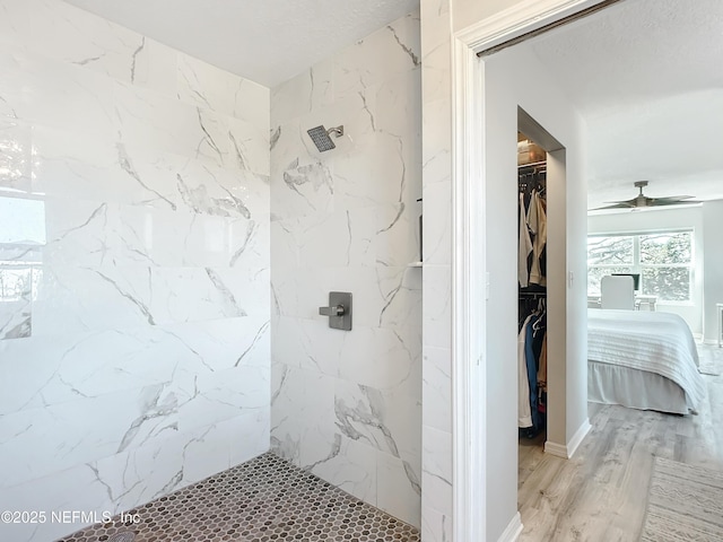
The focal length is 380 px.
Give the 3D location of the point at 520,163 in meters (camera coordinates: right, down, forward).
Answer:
(1.30, -0.88, 3.13)

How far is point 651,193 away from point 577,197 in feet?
14.0

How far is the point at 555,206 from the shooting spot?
2594 millimetres

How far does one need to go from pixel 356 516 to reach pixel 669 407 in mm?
3096

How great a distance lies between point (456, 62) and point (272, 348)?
1.83 meters

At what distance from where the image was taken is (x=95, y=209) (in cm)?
171

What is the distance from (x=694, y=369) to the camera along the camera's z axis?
12.1 feet

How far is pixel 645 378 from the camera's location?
3418mm

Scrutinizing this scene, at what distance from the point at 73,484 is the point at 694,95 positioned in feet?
13.5

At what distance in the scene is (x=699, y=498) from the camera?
2.06 metres

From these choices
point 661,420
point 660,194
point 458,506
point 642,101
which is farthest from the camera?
point 660,194

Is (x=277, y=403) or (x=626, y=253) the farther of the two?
(x=626, y=253)

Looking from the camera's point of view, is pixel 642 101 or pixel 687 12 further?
pixel 642 101

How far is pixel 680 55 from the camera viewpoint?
2.03 m

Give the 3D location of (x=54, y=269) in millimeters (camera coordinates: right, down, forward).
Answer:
(-1282, -7, 1596)

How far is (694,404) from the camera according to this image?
331 centimetres

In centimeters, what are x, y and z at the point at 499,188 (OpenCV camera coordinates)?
(60, -36, 165)

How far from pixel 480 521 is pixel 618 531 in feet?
3.17

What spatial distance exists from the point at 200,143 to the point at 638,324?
4558 millimetres

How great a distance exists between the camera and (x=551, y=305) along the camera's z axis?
2.58 m

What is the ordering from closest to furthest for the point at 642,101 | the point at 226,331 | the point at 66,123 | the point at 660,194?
1. the point at 66,123
2. the point at 226,331
3. the point at 642,101
4. the point at 660,194

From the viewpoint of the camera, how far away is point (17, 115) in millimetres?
1520

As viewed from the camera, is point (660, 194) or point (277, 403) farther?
point (660, 194)
